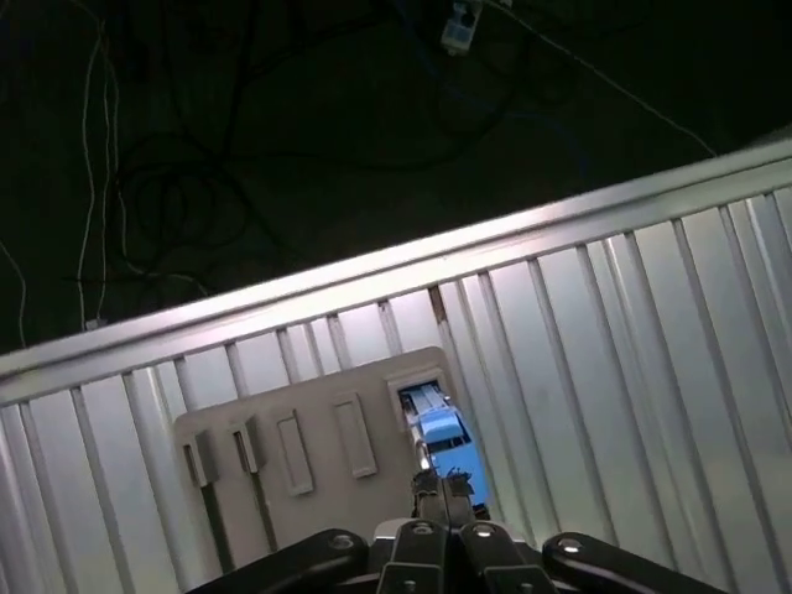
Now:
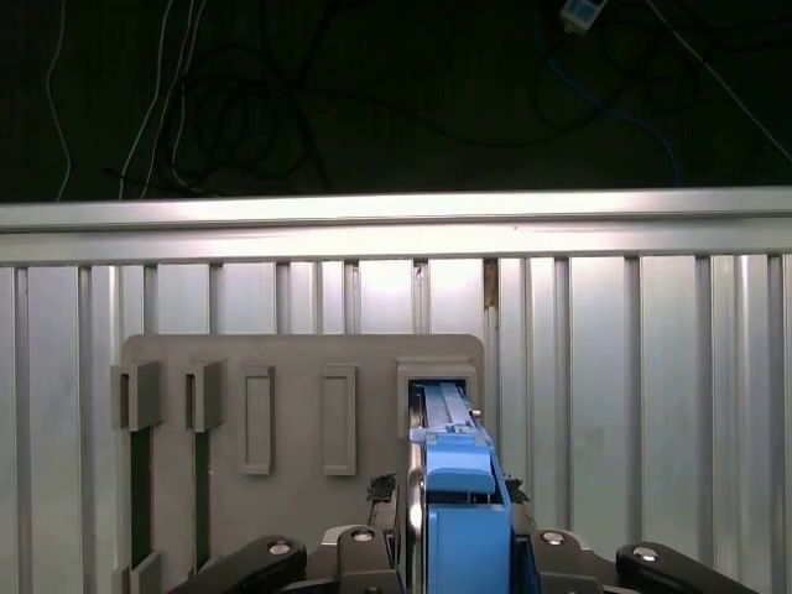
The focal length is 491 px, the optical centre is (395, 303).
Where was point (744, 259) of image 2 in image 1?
[609, 240]
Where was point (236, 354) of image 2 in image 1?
[264, 408]
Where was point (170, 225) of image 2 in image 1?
[186, 324]
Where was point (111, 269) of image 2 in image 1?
[148, 369]
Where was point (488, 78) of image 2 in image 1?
[394, 111]
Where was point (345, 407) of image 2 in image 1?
[356, 424]
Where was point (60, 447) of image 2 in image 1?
[141, 518]
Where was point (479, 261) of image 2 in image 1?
[425, 291]
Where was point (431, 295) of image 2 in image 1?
[396, 324]
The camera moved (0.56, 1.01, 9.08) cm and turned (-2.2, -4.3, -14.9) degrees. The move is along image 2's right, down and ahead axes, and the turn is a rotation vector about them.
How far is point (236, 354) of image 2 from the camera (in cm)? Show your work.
Match in image 1: (264, 408)
Lens distortion: small
Without the rotation = (264, 408) rotated by (2.2, 4.3, 14.9) degrees = (284, 355)
Parallax in x = 284 − 236 = 48 px
Pixels from centre = 284 − 395 = -111 px
Depth = (focal length × move right − pixels from centre × move ahead) / parallax = (491 × 0.56 − (-111) × 9.08) / 48 = (274.96 − (-1007.88)) / 48 = 1282.84 / 48 = 26.7 cm
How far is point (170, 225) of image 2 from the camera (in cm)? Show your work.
Match in image 1: (186, 324)
Lens distortion: small
Without the rotation = (186, 324) rotated by (2.2, 4.3, 14.9) degrees = (232, 257)
Parallax in x = 232 − 170 = 62 px
Pixels from centre = 232 − 395 = -163 px
Depth = (focal length × move right − pixels from centre × move ahead) / parallax = (491 × 0.56 − (-163) × 9.08) / 62 = (274.96 − (-1480.04)) / 62 = 1755 / 62 = 28.3 cm
